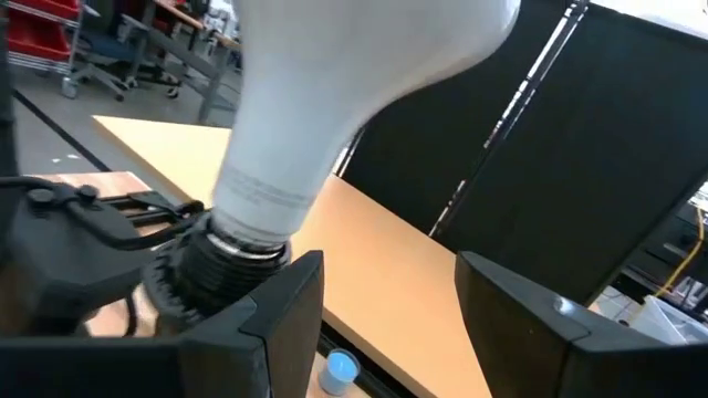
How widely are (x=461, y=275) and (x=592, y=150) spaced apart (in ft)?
3.953

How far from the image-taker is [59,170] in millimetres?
1911

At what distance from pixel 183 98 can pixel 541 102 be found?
3.908 metres

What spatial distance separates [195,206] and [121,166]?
1942mm

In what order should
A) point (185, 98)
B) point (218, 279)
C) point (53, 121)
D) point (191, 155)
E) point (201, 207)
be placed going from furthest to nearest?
1. point (185, 98)
2. point (53, 121)
3. point (191, 155)
4. point (201, 207)
5. point (218, 279)

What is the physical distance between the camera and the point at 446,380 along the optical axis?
62.0cm

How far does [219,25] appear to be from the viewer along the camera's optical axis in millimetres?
2966

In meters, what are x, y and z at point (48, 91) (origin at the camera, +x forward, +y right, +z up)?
(2.658, -2.339, 0.830)

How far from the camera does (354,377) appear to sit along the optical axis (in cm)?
52.1

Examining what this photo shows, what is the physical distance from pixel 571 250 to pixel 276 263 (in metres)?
1.237

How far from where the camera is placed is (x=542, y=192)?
1.137 m

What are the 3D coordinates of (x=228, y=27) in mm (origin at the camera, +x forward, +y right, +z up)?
(2980, -1081, 1470)

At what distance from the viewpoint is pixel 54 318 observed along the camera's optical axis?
0.185 m

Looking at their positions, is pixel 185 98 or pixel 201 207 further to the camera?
pixel 185 98

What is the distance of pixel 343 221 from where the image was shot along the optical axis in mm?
1047

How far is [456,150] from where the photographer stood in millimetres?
1244

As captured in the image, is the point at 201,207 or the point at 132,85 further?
the point at 132,85
